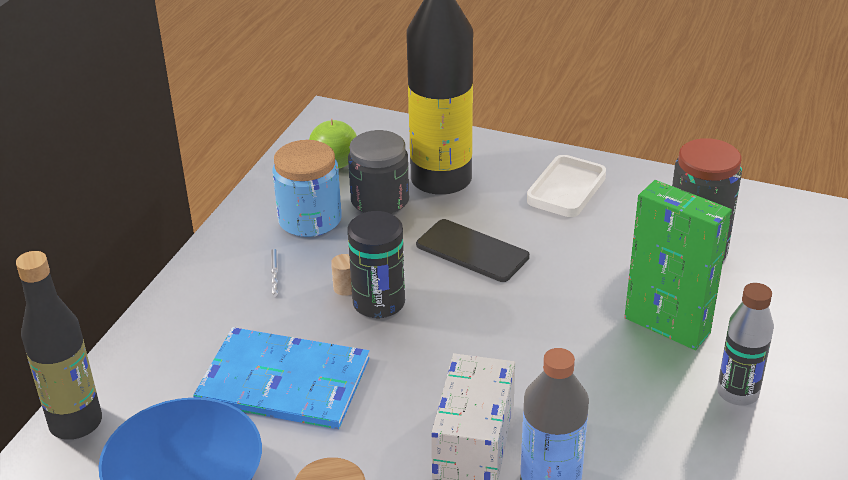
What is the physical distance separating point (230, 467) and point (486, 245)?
47.6 cm

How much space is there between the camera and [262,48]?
3372 millimetres

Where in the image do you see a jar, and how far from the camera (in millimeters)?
(307, 188), 1574 millimeters

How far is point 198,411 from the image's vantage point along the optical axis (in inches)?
52.44

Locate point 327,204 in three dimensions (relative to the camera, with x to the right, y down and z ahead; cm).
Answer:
(-12.8, -4.7, 160.3)

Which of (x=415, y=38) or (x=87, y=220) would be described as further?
(x=87, y=220)

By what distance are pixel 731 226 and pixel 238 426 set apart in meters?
0.67

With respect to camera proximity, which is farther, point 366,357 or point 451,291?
point 451,291

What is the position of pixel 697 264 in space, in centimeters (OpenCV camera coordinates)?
(30.9, 2.8, 137.0)

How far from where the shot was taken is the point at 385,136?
164.9 cm

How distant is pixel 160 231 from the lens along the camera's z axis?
6.944ft

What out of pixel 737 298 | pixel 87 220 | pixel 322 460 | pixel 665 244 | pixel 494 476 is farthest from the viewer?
pixel 87 220

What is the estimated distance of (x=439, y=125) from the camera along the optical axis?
1631 mm

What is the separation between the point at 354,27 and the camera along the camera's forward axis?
3.46 m

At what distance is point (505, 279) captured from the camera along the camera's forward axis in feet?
5.06

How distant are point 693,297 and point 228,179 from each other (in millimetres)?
1674

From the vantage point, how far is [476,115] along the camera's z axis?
3.08m

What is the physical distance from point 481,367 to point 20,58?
0.80 metres

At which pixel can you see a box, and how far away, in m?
(473, 419), 1.261 m
